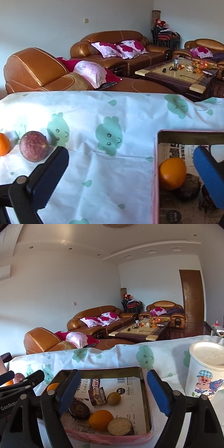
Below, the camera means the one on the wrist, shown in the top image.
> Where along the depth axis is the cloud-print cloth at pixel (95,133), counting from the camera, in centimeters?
I'd estimate 24.2 cm.
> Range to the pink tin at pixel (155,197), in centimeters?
Estimated at 12.1 cm.
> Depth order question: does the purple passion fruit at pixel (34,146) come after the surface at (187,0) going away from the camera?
no
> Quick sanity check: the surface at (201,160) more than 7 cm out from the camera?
yes
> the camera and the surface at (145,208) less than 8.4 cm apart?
no
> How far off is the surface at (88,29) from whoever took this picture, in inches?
Its depth is about 98.9 in.
